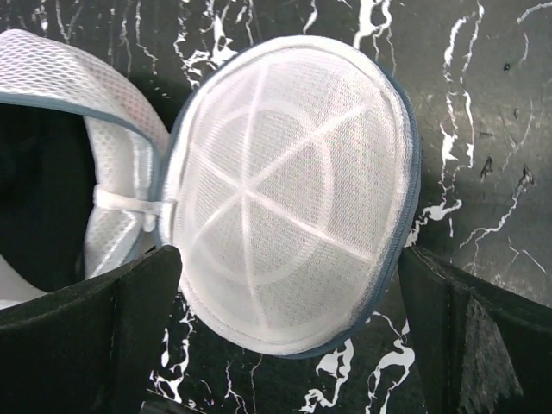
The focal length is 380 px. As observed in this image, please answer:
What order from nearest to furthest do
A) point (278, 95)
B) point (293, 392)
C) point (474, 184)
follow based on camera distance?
1. point (278, 95)
2. point (474, 184)
3. point (293, 392)

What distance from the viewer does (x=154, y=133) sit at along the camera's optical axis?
0.223 metres

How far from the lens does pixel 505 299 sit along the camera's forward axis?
8.5cm

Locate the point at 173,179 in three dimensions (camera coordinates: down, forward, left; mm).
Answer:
(-15, 218, 57)

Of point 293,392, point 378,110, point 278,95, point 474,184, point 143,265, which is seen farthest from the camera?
point 293,392

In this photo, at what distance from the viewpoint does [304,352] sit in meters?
0.172

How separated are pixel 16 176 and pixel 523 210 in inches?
11.50

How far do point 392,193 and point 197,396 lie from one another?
0.247 meters

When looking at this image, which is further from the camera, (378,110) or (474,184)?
(474,184)

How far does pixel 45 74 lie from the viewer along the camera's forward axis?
19.3 centimetres

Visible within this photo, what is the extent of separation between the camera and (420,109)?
0.215 meters

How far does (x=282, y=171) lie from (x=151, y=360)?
0.093 meters

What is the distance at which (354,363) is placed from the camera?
250 millimetres

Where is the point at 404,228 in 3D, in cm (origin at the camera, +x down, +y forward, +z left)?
(0.9, 14.8, -5.2)

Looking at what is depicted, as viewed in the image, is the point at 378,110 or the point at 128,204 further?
the point at 128,204

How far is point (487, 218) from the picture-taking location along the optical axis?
0.683 feet

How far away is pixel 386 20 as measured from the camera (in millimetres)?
217

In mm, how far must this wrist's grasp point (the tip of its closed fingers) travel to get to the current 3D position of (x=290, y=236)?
22

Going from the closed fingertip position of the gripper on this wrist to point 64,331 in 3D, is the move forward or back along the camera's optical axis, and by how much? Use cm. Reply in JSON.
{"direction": "back", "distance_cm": 7.0}

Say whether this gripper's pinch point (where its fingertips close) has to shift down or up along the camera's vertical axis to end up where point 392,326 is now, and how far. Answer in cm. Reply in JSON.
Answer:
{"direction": "down", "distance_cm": 5.9}

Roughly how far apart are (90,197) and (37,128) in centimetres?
4.8

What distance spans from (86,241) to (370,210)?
15.5 cm

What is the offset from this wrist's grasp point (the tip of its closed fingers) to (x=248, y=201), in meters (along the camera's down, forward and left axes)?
(-0.021, 0.033, 0.018)

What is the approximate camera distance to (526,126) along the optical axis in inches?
7.69

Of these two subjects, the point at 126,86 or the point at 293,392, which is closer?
the point at 126,86

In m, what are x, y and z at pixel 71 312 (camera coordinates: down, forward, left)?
(0.023, 0.083, 0.043)

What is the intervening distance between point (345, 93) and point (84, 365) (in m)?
0.134
